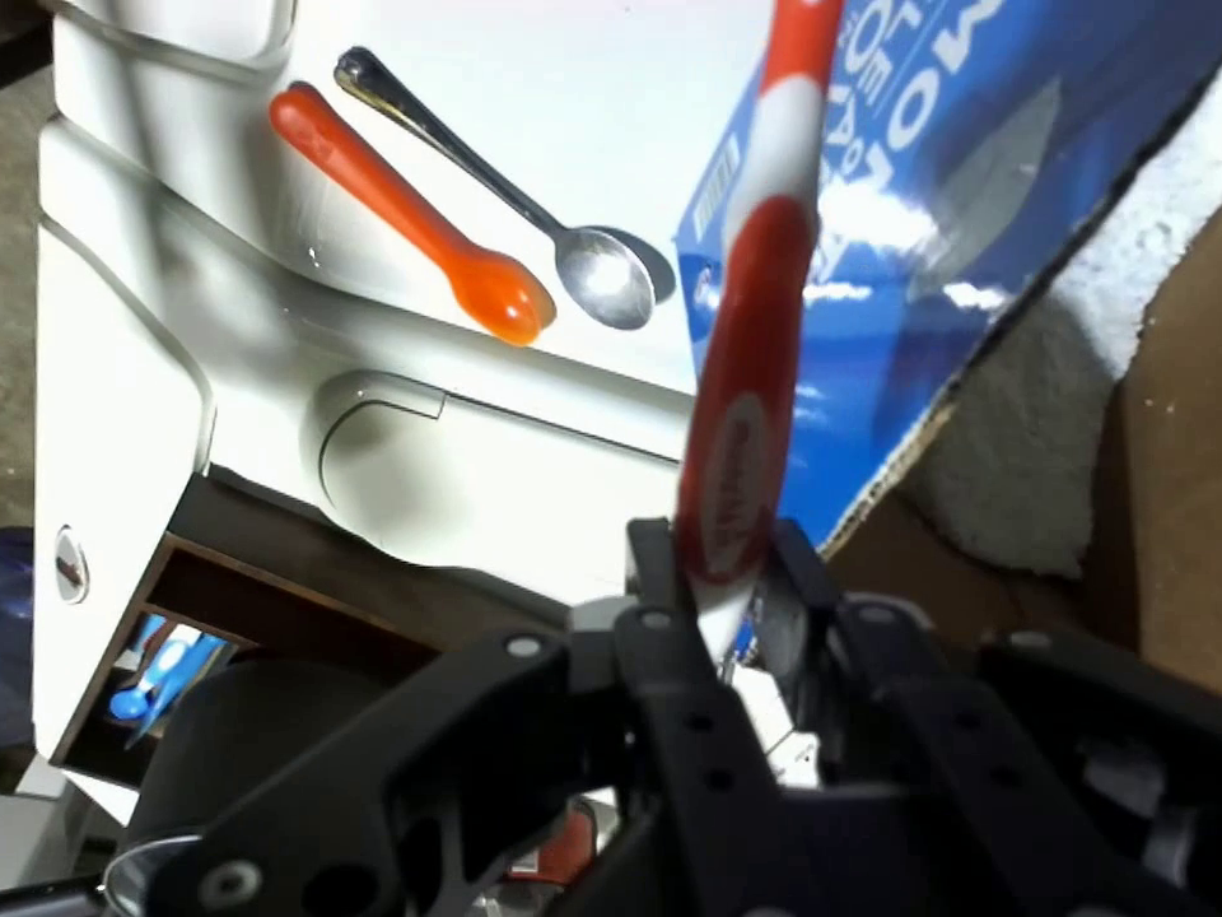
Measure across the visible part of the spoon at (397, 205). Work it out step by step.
Actual size ≈ 15.8 cm
Edges: (273, 100), (540, 328)
Apparent size = √((540 − 273)² + (328 − 100)²) = 351 px
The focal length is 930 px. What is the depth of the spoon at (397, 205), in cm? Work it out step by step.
Distance = focal length × actual size / apparent size = 930 × 15.8 / 351 = 41.9 cm
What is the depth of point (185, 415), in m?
0.551
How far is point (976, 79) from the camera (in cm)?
21.5
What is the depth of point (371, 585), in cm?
56.8
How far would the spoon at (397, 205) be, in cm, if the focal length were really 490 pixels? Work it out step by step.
Distance = focal length × actual size / apparent size = 490 × 15.8 / 351 = 22.1 cm
